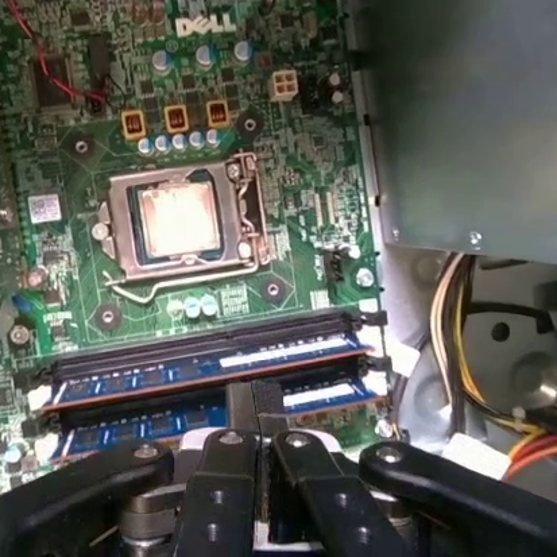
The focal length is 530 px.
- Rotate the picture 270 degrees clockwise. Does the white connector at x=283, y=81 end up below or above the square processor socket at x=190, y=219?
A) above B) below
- A
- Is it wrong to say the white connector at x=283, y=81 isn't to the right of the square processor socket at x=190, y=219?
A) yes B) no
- A
